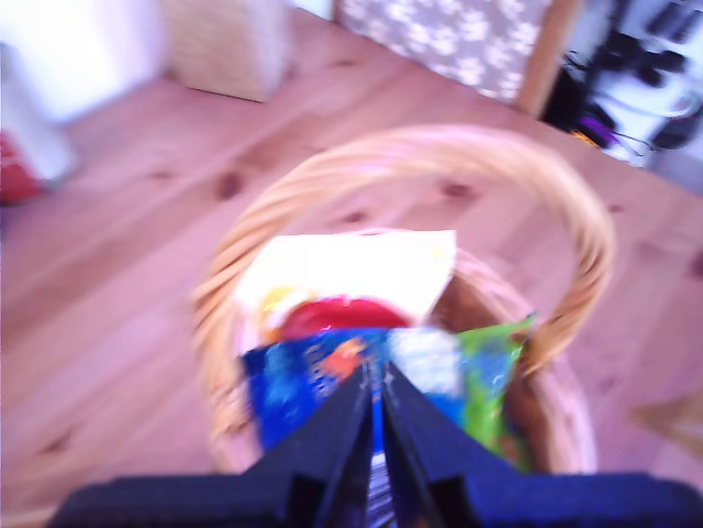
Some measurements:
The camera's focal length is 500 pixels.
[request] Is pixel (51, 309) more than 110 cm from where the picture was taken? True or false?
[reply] False
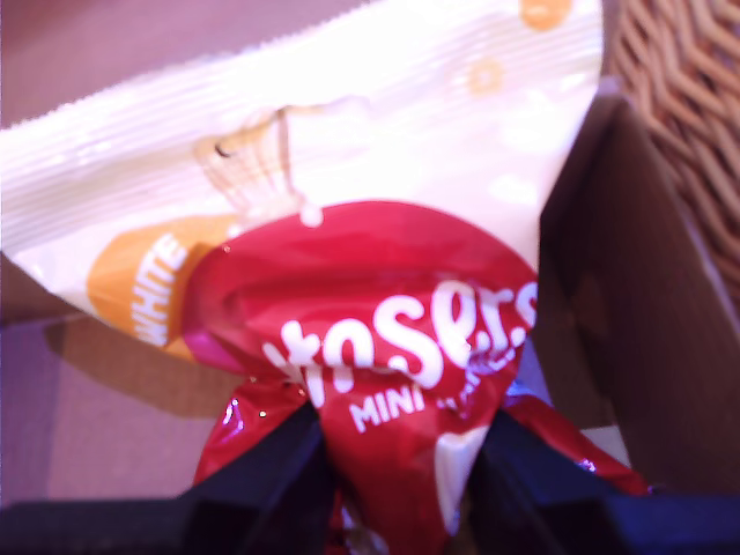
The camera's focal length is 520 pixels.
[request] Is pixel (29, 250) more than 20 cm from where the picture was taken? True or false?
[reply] False
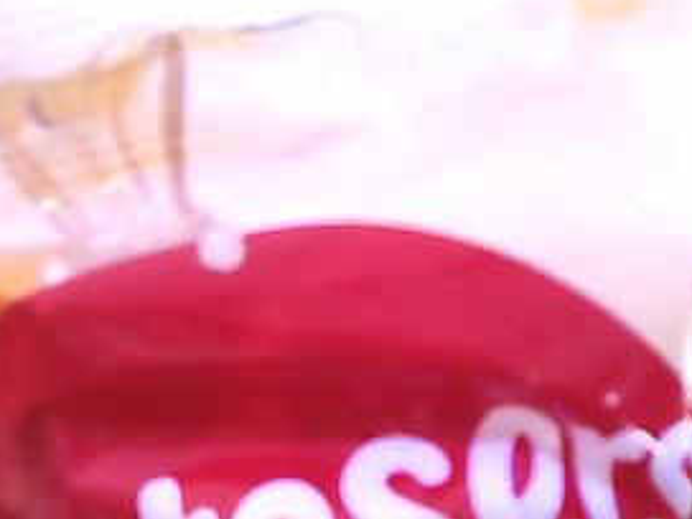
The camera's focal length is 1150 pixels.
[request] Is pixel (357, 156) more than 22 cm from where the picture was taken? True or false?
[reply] False
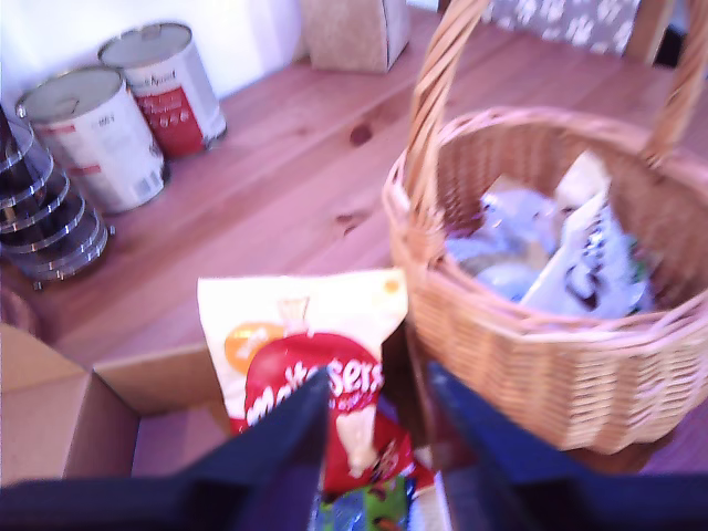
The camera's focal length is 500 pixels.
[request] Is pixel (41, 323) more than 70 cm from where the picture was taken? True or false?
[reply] False
